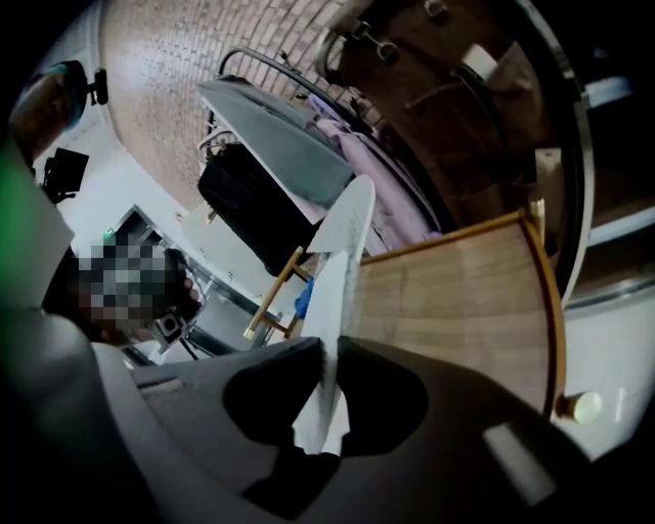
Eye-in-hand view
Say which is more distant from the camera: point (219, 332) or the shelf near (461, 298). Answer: point (219, 332)
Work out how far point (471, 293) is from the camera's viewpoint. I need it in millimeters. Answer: around 173 mm
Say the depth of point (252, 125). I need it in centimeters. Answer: around 24.3 cm
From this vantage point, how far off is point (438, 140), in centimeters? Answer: around 19.2 cm
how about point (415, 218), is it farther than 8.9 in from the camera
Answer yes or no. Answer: yes
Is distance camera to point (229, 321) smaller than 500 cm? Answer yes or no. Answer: yes
